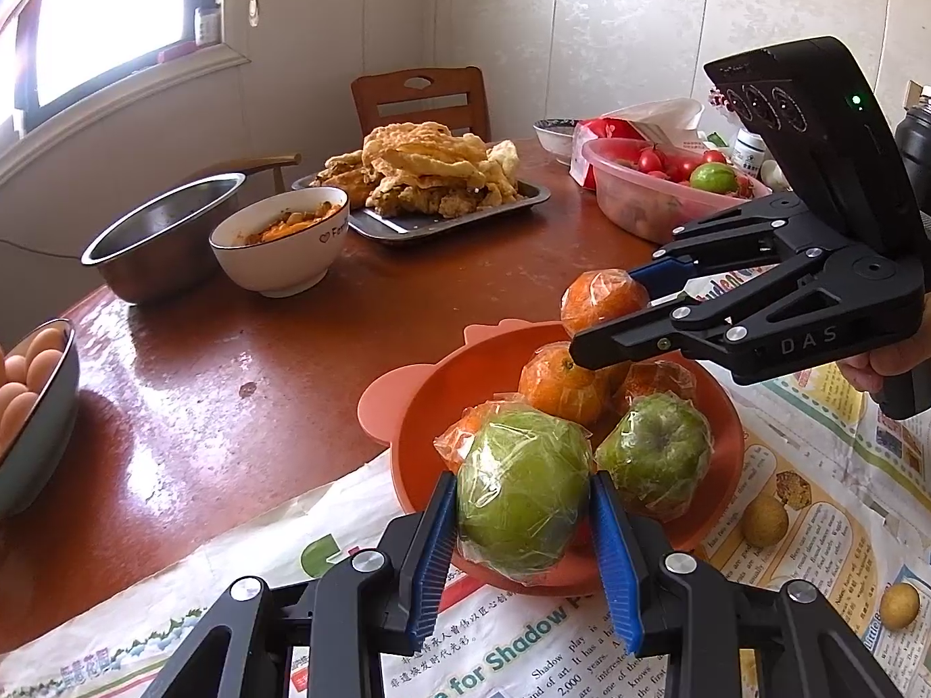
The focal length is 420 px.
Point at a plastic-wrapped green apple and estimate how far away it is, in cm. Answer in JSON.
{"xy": [656, 455], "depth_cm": 13.1}
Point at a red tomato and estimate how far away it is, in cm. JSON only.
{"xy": [648, 159], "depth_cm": 40.5}
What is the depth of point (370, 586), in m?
0.07
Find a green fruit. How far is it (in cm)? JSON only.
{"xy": [524, 473], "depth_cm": 10.2}
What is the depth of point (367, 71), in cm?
90.9
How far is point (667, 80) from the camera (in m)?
0.72
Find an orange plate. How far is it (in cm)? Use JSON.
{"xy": [408, 406], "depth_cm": 16.9}
